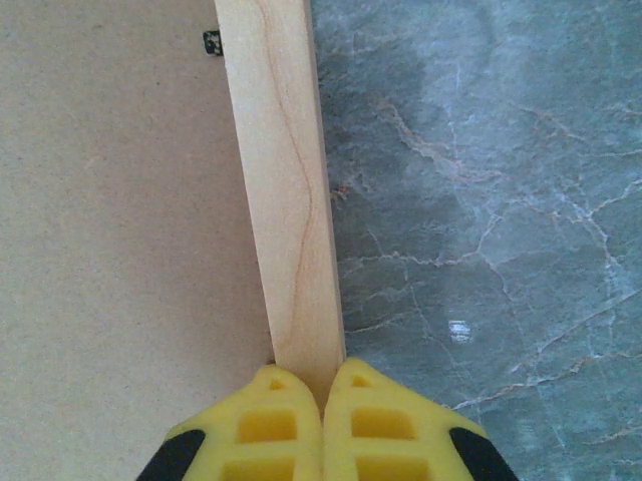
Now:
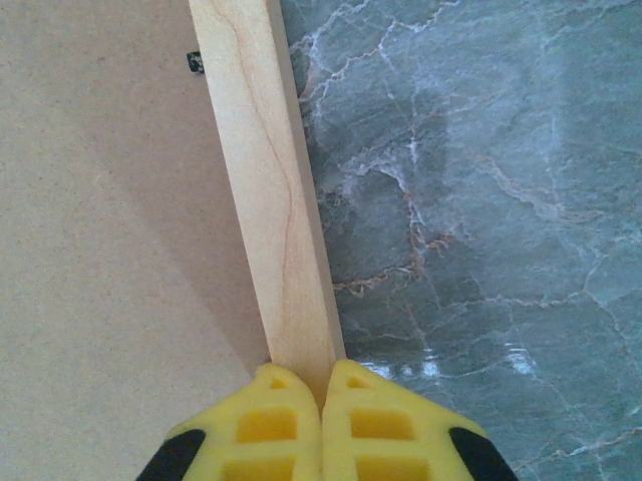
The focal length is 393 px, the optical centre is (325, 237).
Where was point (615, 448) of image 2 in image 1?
[494, 402]
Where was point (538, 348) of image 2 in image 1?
[430, 307]
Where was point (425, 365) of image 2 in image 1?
hidden
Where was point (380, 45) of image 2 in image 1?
out of view
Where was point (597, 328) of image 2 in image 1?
[487, 289]
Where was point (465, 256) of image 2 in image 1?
[363, 209]
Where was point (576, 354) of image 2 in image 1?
[466, 314]
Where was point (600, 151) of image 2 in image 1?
[502, 108]
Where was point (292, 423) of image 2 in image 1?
on the gripper
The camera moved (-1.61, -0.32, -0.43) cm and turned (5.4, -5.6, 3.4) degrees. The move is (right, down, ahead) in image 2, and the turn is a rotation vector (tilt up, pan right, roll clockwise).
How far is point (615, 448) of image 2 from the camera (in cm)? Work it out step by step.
Match in image 1: (494, 402)
Lens distortion: small
Corrected for the turn = (494, 402) rotated by (-5.4, 5.6, -3.4) degrees = (563, 445)
Parallax in x = 563 − 615 = -52 px
Pixels from centre = 563 − 325 = 238 px
Depth = (focal length × move right − pixels from centre × move ahead) / parallax = (393 × (-1.61) − 238 × (-0.43)) / (-52) = (-632.73 − (-102.34)) / (-52) = -530.39 / (-52) = 10.2 cm
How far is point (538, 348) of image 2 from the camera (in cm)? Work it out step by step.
Match in image 1: (430, 307)
Lens distortion: small
Corrected for the turn = (430, 307) rotated by (-5.4, 5.6, -3.4) degrees = (481, 341)
Parallax in x = 481 − 538 = -57 px
Pixels from centre = 481 − 325 = 156 px
Depth = (focal length × move right − pixels from centre × move ahead) / parallax = (393 × (-1.61) − 156 × (-0.43)) / (-57) = (-632.73 − (-67.08)) / (-57) = -565.65 / (-57) = 9.9 cm
